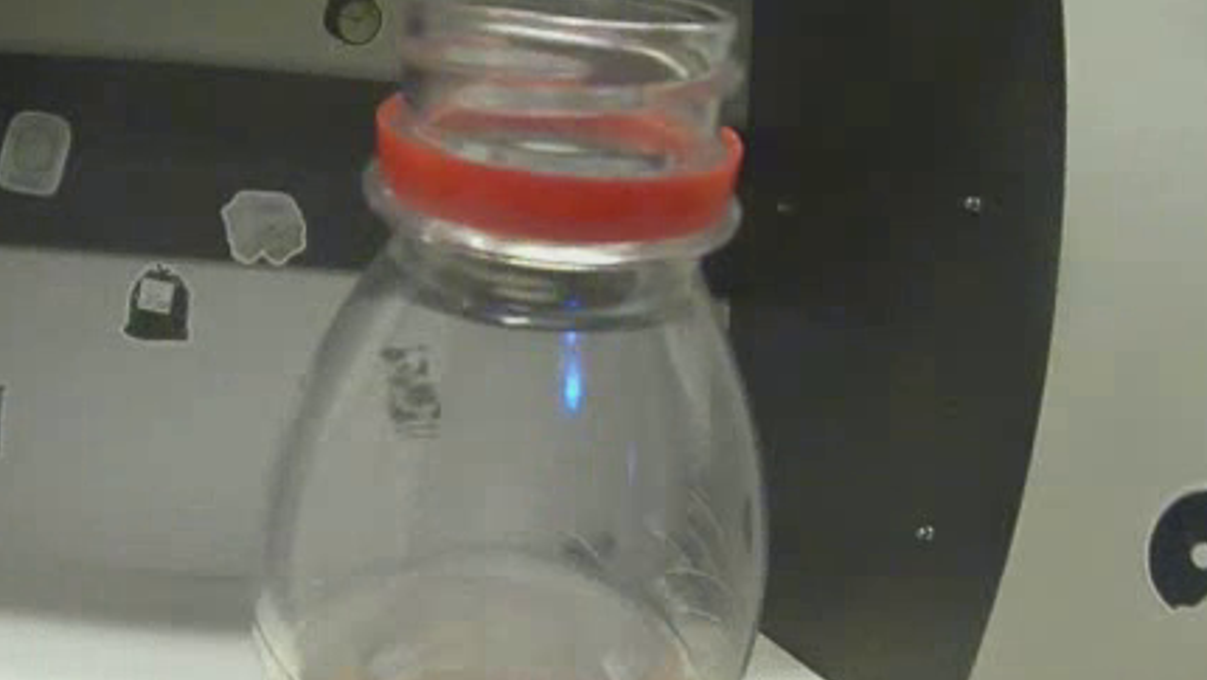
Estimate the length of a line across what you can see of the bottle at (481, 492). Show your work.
Actual span ≈ 5.5 cm
Opposite edges: (274, 473), (763, 520)
Span in the image = √((763 - 274)² + (520 - 473)²) = 491 px
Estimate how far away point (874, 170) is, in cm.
41.6
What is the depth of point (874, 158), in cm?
41.7
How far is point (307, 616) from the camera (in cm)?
9.5
